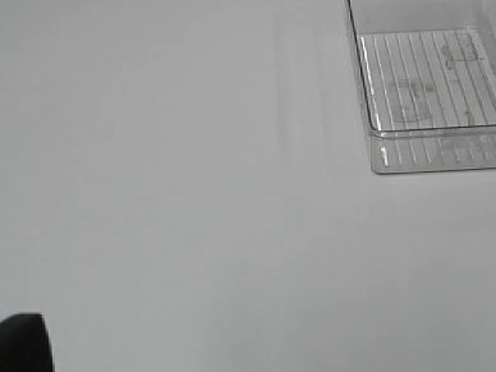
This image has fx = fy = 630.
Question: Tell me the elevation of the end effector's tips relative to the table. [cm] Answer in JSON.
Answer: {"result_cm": 24.6}

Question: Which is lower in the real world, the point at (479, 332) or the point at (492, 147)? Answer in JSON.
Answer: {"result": "point at (479, 332)"}

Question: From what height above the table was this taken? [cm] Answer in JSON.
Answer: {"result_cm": 35.9}

